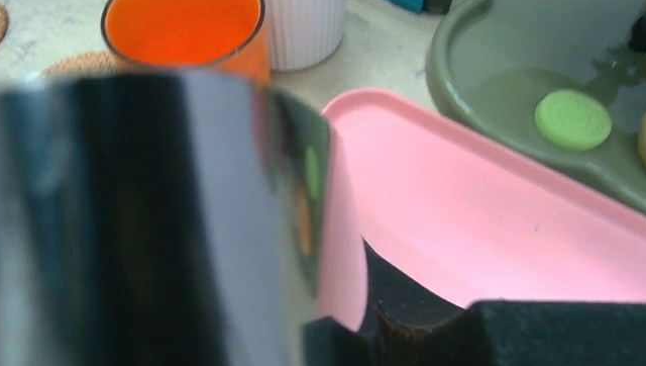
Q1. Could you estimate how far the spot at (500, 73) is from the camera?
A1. 31.5 cm.

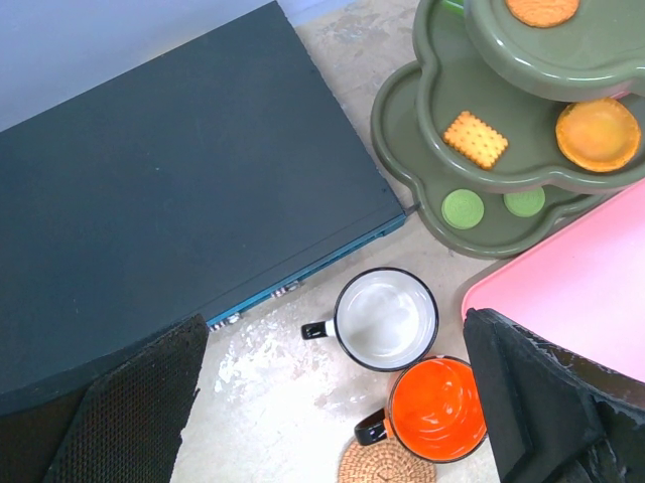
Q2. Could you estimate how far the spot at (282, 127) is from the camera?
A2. 46.2 cm.

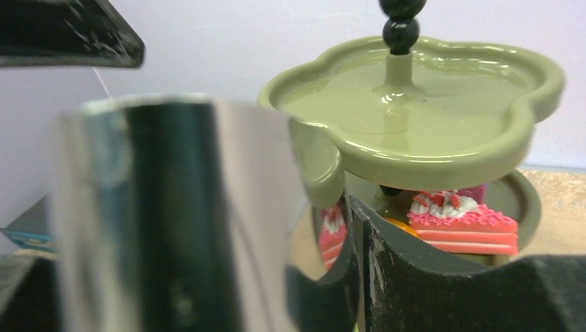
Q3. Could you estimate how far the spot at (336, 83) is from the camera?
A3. 26.1 cm.

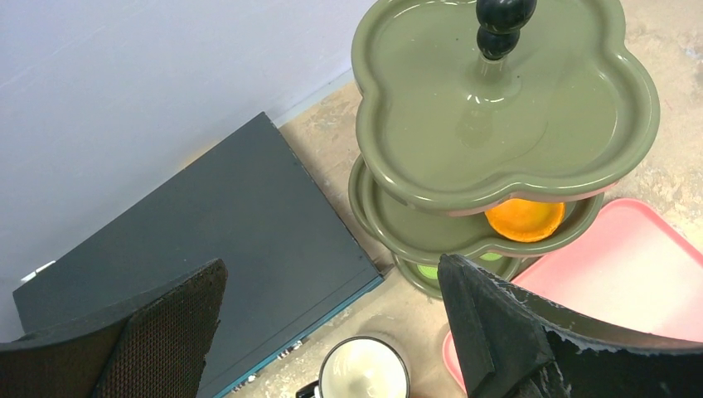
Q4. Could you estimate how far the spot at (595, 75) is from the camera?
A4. 23.1 cm.

